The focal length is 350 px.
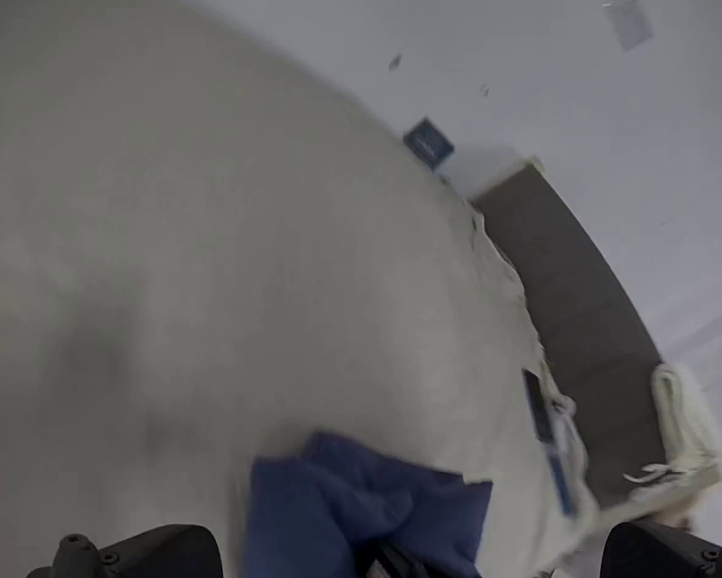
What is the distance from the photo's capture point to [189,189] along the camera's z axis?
262 millimetres

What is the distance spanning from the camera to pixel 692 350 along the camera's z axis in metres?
2.221

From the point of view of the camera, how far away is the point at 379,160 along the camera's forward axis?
686mm

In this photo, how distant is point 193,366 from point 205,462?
57 millimetres

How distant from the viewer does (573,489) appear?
0.566 meters

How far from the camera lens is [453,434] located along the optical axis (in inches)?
14.55

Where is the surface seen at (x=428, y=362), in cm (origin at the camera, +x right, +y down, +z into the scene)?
(8.2, 8.9, 41.3)

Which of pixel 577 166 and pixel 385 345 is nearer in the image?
pixel 385 345

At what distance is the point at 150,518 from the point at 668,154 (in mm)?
2019

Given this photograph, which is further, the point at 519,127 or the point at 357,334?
the point at 519,127

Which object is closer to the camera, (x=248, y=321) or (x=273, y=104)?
(x=248, y=321)

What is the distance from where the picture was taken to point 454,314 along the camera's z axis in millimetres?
550

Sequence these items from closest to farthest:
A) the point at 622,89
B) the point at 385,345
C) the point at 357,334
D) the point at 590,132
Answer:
the point at 357,334
the point at 385,345
the point at 622,89
the point at 590,132

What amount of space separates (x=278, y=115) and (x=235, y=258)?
0.284 m

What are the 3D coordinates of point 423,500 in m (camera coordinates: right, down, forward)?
(0.042, 0.153, 0.218)

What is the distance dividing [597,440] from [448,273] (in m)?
0.515

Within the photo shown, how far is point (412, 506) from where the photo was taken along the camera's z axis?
0.690ft

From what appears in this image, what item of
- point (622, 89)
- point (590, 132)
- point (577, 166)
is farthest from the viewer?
point (577, 166)

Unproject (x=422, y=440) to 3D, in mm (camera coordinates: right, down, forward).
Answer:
(60, 152, 323)

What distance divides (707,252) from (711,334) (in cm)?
105.2

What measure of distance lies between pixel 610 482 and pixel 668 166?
5.227ft

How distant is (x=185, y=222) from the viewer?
0.243 m

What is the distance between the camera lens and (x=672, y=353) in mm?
2350
